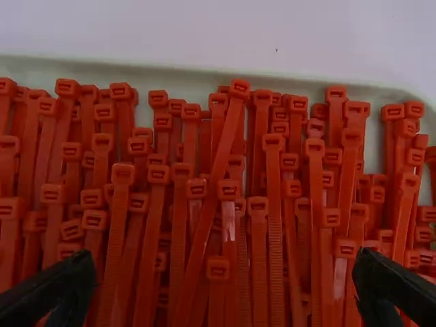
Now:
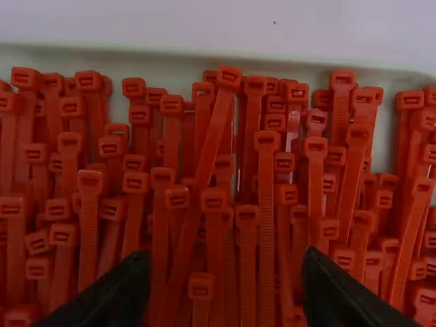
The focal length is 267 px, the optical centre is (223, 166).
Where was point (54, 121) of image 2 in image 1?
[88, 125]
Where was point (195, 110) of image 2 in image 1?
[211, 116]
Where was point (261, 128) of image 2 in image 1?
[268, 132]
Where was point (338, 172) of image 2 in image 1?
[336, 170]
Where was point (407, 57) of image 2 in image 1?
[389, 79]
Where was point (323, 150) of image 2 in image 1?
[321, 150]
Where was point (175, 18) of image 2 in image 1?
[193, 44]
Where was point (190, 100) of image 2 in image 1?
[207, 109]
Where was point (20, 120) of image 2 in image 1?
[59, 123]
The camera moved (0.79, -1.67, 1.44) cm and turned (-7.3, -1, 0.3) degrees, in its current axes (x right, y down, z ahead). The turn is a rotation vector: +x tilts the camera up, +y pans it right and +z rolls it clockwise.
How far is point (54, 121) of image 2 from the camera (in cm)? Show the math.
Match in image 1: (88, 125)
Lens distortion: small
With the camera's turn undone = (88, 125) rotated by (7.3, 1, -0.3) degrees = (90, 91)
Parallax in x = 90 − 54 = 36 px
Pixels from centre = 90 − 223 = -133 px
Depth = (focal length × move right − pixels from centre × move ahead) ÷ parallax = (267 × 0.79 − (-133) × 1.44) ÷ 36 = (210.93 − (-191.52)) ÷ 36 = 402.45 ÷ 36 = 11.2 cm
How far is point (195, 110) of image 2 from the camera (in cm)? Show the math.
Match in image 1: (211, 116)
Lens distortion: small
With the camera's turn undone = (211, 116) rotated by (7.3, 1, -0.3) degrees = (215, 80)
Parallax in y = 80 − 110 = -30 px
Pixels from centre = 80 − 166 = -86 px
Depth = (focal length × move down − pixels from centre × move ahead) ÷ parallax = (267 × (-1.67) − (-86) × 1.44) ÷ (-30) = (-445.89 − (-123.84)) ÷ (-30) = -322.05 ÷ (-30) = 10.7 cm
